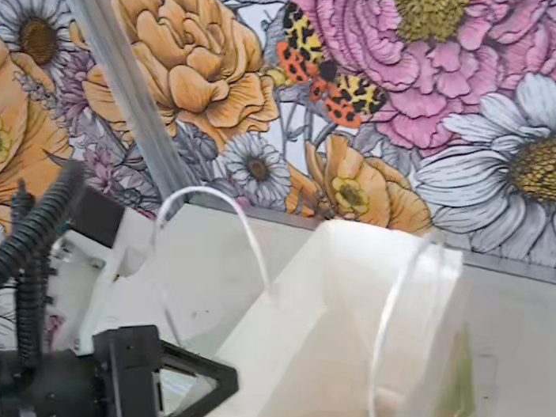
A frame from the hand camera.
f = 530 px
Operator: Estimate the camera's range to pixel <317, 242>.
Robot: Around 41.1 centimetres
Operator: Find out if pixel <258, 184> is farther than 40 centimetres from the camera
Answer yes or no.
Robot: Yes
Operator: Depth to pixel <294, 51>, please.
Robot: Around 71.5 centimetres
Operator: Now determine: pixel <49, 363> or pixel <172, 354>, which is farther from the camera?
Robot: Pixel <172, 354>
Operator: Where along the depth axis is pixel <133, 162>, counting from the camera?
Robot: Around 95.4 centimetres
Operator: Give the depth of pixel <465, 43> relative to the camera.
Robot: Around 58.3 centimetres
